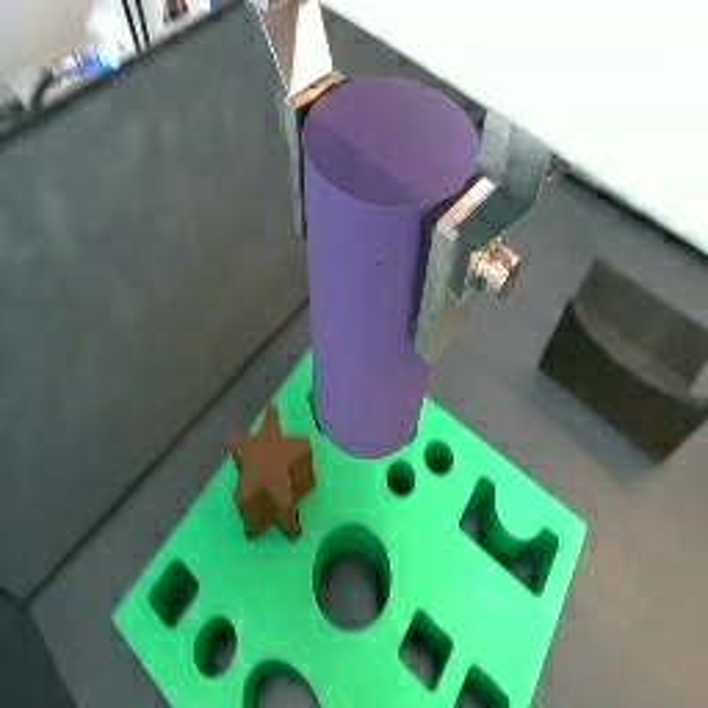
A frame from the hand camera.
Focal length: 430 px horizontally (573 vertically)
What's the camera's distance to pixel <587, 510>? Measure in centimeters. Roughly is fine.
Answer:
36 centimeters
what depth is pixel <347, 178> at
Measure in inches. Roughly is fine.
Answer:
5 inches
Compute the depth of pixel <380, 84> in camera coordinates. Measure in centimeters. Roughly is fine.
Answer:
14 centimeters
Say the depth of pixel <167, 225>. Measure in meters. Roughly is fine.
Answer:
0.37 meters
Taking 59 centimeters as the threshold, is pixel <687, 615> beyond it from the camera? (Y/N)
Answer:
N
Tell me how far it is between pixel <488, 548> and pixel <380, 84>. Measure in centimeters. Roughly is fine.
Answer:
28 centimeters
